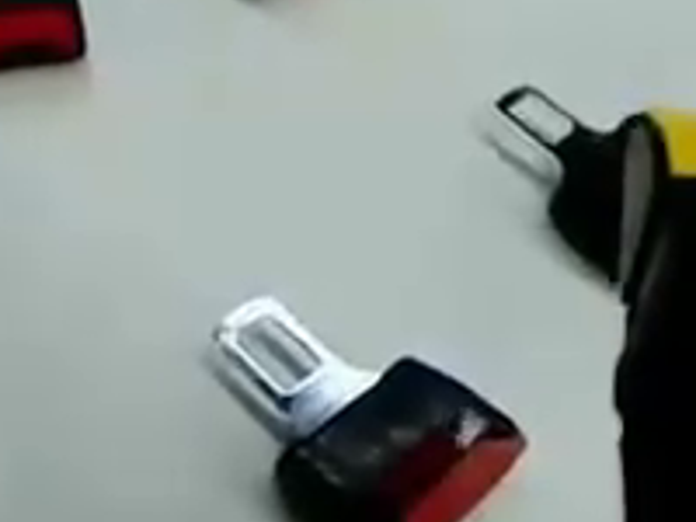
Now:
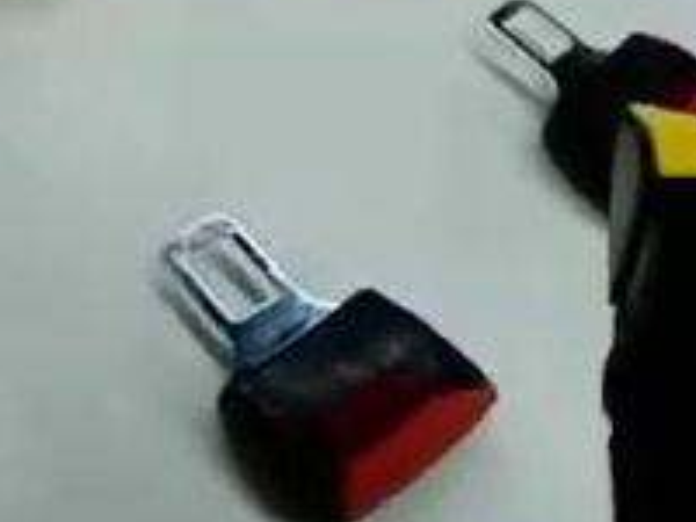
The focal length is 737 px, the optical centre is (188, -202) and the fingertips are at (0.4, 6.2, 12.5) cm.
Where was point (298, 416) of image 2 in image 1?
[356, 477]
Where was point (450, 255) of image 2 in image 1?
[471, 323]
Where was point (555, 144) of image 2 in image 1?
[561, 220]
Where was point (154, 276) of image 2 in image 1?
[205, 358]
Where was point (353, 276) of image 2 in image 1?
[390, 347]
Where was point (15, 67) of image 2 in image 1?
[45, 162]
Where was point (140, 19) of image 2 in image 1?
[165, 112]
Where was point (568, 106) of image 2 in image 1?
[573, 182]
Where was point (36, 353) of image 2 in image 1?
[94, 433]
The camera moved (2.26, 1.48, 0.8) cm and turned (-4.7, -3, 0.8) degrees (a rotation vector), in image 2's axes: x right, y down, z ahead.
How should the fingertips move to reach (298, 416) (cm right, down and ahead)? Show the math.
In image 1: (356, 477)
Lens distortion: too large to triangulate
Depth by eye ~ 10.7 cm
Right of the camera ~ 2.2 cm
Down from the camera ~ 12.3 cm
From the fingertips = (right, down, depth) - fingertips = (2.2, 12.3, 10.7) - (0.4, 6.2, 12.5) = (1.8, 6.1, -1.8) cm
Would closing now pinch that exact spot? no
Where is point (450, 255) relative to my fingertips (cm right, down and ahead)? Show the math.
In image 1: (471, 323)
Lens distortion: too large to triangulate
Depth by eye ~ 16.0 cm
Right of the camera ~ 7.0 cm
Down from the camera ~ 12.2 cm
From the fingertips = (right, down, depth) - fingertips = (7.0, 12.2, 16.0) - (0.4, 6.2, 12.5) = (6.6, 6.0, 3.5) cm
Would closing now pinch that exact spot? no
